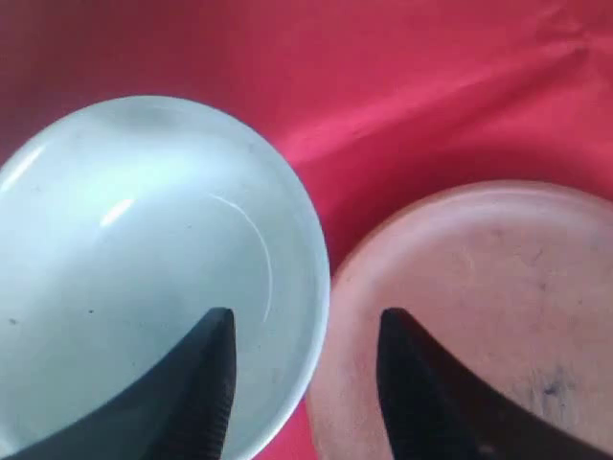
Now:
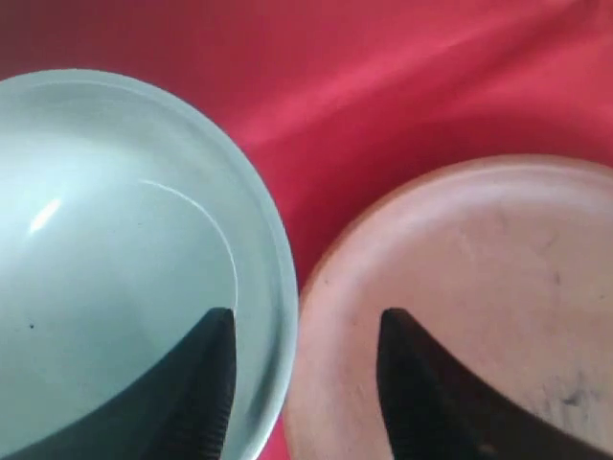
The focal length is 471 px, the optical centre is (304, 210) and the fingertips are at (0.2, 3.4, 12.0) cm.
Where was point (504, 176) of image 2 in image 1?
[502, 199]
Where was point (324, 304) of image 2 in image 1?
[345, 299]
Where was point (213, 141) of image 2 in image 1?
[265, 157]
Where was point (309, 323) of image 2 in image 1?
[333, 315]
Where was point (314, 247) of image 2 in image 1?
[338, 252]
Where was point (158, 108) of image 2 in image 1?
[222, 128]
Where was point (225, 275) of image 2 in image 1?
[260, 274]
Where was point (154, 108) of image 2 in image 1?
[219, 128]
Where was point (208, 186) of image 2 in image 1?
[254, 195]
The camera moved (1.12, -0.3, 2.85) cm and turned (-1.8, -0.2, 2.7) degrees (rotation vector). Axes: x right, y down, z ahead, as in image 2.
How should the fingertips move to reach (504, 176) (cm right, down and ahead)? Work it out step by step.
Same point in image 1: (502, 199)
Lens distortion: small
With the camera's turn undone = (502, 199) rotated by (1.8, 0.2, -2.7) degrees = (503, 175)
Disparity in x = 503 − 504 = -1 px, too small to triangulate
Depth by eye ≈ 14.9 cm
Right of the camera = (x − centre x) × depth / focal length = (504 − 304) × 14.9 / 471 = 6.3 cm
Down from the camera = (y − centre y) × depth / focal length = (176 − 210) × 14.9 / 471 = -1.1 cm
Offset = (right, down, depth) − fingertips = (6.3, -1.1, 14.9) − (0.2, 3.4, 12.0) = (6.1, -4.5, 2.9) cm
Between the fingers? no
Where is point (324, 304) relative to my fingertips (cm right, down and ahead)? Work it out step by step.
Same point in image 1: (345, 299)
Lens distortion: small
With the camera's turn undone = (345, 299) rotated by (1.8, 0.2, -2.7) degrees = (350, 282)
Disparity in x = 350 − 324 = 26 px
Pixels from centre = 350 − 304 = 46 px
Depth = (focal length × move right − pixels from centre × move ahead) / disparity = (471 × 1.12 − 46 × 2.85) / 26 = (527.52 − 131.1) / 26 = 396.42 / 26 = 15.2 cm
Right of the camera = (x − centre x) × depth / focal length = (324 − 304) × 15.2 / 471 = 0.6 cm
Down from the camera = (y − centre y) × depth / focal length = (304 − 210) × 15.2 / 471 = 3.0 cm
Offset = (right, down, depth) − fingertips = (0.6, 3.0, 15.2) − (0.2, 3.4, 12.0) = (0.4, -0.4, 3.2) cm
Between the fingers? no
